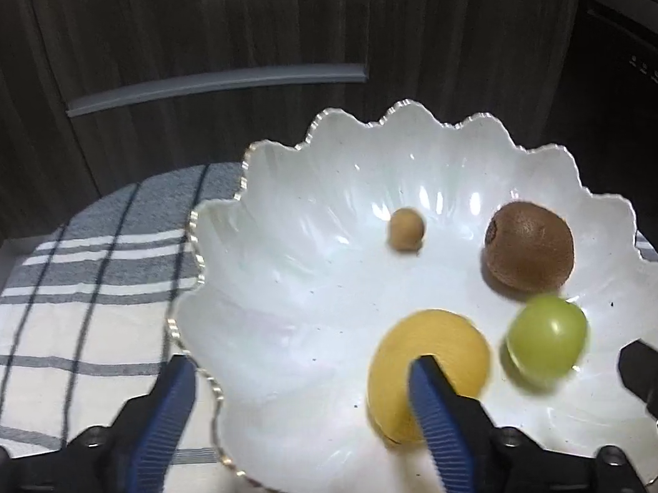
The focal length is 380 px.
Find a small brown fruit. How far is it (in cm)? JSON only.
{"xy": [405, 223], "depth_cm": 23.7}
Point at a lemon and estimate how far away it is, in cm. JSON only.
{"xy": [436, 332], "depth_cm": 14.7}
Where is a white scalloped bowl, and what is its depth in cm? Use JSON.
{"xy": [294, 301], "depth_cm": 22.1}
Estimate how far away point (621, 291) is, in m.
0.182
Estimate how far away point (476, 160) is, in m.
0.253
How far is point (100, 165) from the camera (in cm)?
71.4
